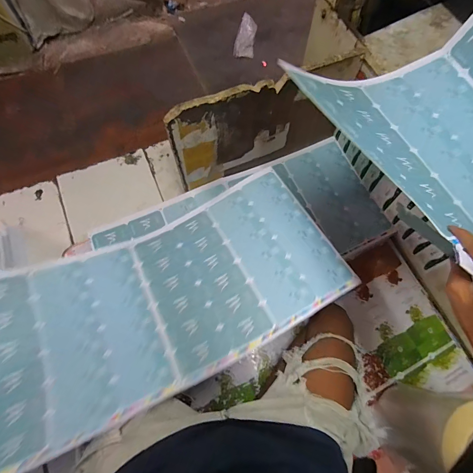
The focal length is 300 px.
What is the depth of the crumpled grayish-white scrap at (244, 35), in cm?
131.4
